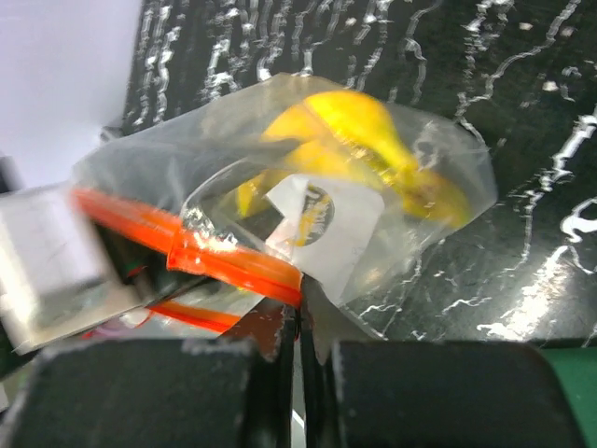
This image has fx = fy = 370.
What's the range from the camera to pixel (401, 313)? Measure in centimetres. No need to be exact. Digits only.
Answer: 35
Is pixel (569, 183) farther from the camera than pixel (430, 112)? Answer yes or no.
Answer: No.
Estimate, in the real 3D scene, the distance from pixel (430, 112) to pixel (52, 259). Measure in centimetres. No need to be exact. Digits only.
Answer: 30
